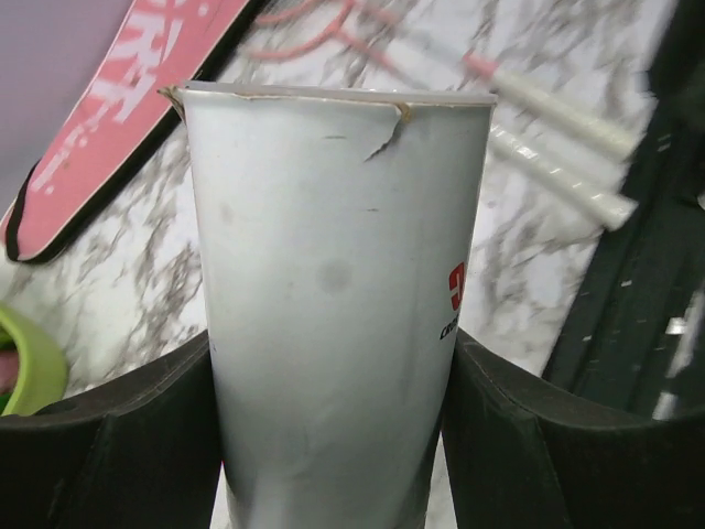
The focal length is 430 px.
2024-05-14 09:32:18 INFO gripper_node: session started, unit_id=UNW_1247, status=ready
From the camera, how far is the long white cylindrical tube seen at (331, 198)? Tell me briefly. 7.6 centimeters from the camera.
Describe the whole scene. A gripper with two black fingers is around a tall white paper cup with a worn rim. Behind it is a white and grey marbled surface with a red and black case, part of a green container and some white rod-like handles. A dark object runs along the right side.
What's the distance to the spot at (396, 270) from the camera position? Tell me briefly. 8.2 centimeters or so.
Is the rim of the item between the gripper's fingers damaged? Yes, its rim is torn and worn in places.
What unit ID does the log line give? UNW_1247
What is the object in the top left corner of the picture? A red and black case with white lettering
